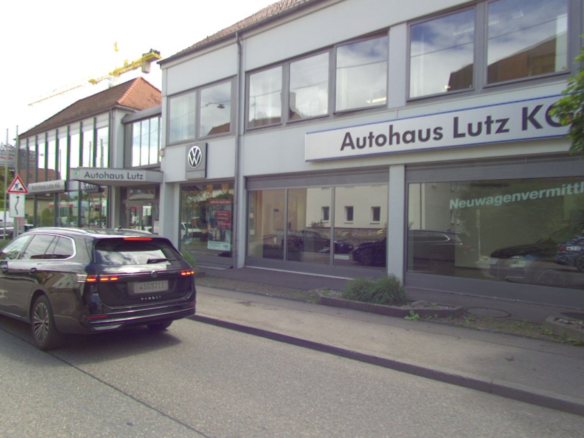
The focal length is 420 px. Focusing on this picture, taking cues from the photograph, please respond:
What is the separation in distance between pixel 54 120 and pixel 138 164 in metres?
10.1

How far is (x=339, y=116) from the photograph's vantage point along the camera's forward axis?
11.0 m

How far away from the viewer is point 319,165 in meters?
11.6

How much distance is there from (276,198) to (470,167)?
1074 centimetres

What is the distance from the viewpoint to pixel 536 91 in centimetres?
808

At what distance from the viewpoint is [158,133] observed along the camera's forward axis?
655 inches

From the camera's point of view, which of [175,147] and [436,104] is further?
[175,147]

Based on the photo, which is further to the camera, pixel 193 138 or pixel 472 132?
pixel 193 138

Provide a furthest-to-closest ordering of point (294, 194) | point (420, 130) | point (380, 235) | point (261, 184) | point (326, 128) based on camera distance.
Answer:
point (380, 235), point (294, 194), point (261, 184), point (326, 128), point (420, 130)

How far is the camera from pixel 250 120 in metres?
13.0

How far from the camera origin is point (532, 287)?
839 centimetres

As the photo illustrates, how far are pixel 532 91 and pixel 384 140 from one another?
3058 mm

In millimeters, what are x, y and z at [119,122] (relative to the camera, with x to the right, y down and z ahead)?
(-7771, -4219, 18431)

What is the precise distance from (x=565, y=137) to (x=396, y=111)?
333 centimetres

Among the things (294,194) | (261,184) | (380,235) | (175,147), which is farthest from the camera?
(380,235)

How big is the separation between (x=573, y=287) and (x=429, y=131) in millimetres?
3997

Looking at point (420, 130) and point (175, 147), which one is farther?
point (175, 147)

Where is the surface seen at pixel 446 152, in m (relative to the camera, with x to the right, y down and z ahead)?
(3.44, -1.44, 9.48)

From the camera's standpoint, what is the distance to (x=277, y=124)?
484 inches

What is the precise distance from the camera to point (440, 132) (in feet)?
30.0

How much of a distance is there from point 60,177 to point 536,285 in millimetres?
21198

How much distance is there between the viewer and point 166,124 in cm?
1591

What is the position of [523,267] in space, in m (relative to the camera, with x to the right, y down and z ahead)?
(4.64, 0.95, 8.65)
